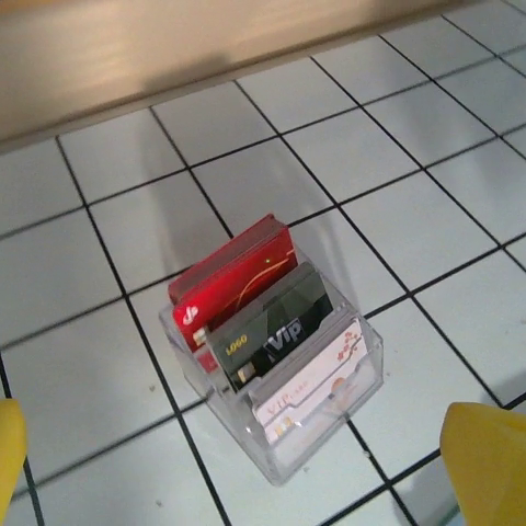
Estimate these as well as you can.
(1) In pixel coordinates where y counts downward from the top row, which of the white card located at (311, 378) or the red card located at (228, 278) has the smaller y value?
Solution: The red card
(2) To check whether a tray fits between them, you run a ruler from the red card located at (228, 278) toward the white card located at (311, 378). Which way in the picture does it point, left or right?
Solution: Right
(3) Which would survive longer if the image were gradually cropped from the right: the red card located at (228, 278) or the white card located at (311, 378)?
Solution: The red card
